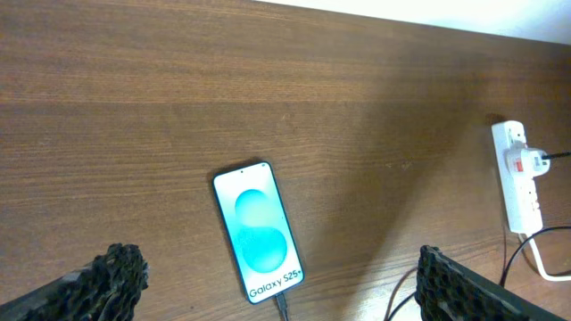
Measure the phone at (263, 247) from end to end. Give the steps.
True size: about 15.6 cm
Edge pixels: (240, 168), (277, 292)
Size in pixels = sqrt((277 - 240)^2 + (292 - 168)^2) = 129 px
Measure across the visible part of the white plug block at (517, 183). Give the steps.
True size: about 20.9 cm
Edge pixels: (506, 121), (527, 233)
Size in pixels = sqrt((527 - 506)^2 + (233 - 121)^2) = 114 px
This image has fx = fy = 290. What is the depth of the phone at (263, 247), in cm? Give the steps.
Depth = focal length * true size / size in pixels = 290 * 15.6 / 129 = 35.1 cm
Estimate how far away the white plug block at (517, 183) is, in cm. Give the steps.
Depth = focal length * true size / size in pixels = 290 * 20.9 / 114 = 53.2 cm
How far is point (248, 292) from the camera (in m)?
0.337
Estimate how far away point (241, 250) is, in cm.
34.0
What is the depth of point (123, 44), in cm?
33.2
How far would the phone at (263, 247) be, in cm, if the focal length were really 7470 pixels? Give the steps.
Depth = focal length * true size / size in pixels = 7470 * 15.6 / 129 = 903.3 cm
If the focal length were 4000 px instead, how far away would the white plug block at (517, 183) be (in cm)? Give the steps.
Depth = focal length * true size / size in pixels = 4000 * 20.9 / 114 = 733.3 cm
